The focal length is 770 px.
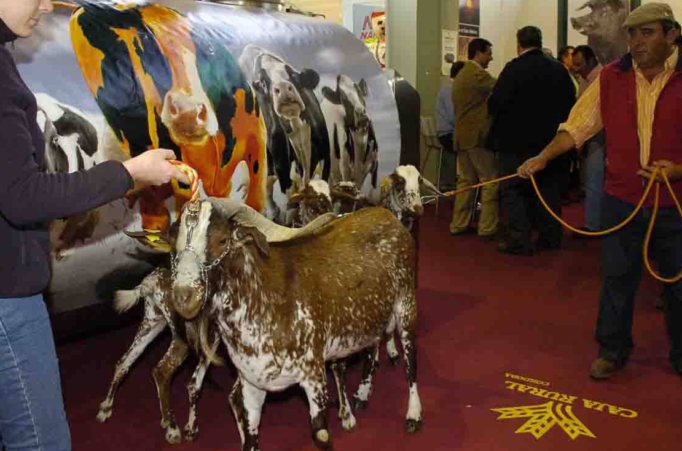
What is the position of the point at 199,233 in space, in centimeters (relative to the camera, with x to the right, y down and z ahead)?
(-46, 3, 247)

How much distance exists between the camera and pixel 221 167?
361 cm

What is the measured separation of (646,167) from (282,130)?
1.81m

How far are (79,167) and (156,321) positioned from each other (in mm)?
875

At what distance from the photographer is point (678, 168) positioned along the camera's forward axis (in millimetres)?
3629

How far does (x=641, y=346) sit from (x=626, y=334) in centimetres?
59

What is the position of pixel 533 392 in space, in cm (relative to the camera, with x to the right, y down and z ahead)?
(97, 85, 395)

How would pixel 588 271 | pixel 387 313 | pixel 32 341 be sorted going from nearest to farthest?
1. pixel 32 341
2. pixel 387 313
3. pixel 588 271

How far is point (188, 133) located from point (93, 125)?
1.61ft

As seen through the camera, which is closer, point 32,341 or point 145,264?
point 32,341

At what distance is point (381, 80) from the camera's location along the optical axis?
16.4ft

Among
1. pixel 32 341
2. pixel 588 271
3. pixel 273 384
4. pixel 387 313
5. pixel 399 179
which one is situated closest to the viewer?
pixel 32 341

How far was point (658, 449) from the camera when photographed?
3.34m

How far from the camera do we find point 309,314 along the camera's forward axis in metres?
2.91

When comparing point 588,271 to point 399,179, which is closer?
point 399,179

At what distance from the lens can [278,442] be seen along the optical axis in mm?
3422

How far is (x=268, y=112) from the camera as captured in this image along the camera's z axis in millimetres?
3909

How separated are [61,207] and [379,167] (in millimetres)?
3343

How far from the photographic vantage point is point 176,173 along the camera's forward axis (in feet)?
6.33

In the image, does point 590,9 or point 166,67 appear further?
point 590,9

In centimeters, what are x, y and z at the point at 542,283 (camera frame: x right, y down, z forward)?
(160, 46, 616)

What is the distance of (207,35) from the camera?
12.3 feet

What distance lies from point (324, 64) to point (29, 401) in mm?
3059
